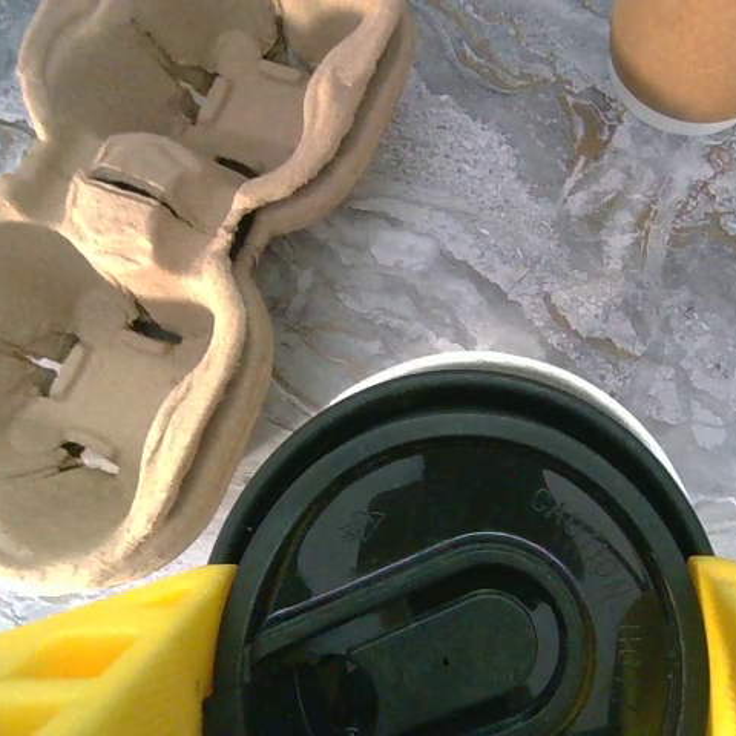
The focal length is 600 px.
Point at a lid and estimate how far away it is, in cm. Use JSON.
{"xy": [460, 551], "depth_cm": 8.6}
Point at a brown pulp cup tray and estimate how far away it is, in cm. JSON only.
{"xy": [204, 126], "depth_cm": 21.7}
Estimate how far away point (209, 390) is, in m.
0.15
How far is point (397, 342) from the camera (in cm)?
21.5
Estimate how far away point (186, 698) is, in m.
0.07
